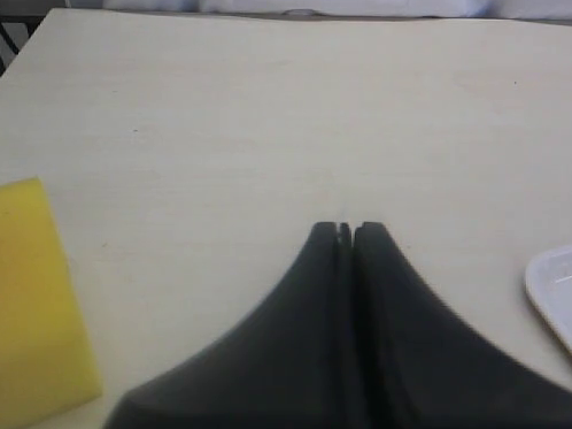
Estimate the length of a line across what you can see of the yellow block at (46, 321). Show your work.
True size ~ 10.8 cm
Opposite edges: (46, 197), (46, 418)
Size in the image = 418 - 197 = 221 px
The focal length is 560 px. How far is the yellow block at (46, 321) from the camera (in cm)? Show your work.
Depth = focal length * true size / size in the image = 560 * 10.8 / 221 = 27.4 cm
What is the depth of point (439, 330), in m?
0.08
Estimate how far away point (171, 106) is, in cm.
49.9
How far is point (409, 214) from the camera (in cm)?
39.7
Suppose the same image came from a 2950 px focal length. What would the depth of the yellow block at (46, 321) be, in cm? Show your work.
Depth = focal length * true size / size in the image = 2950 * 10.8 / 221 = 144.2 cm
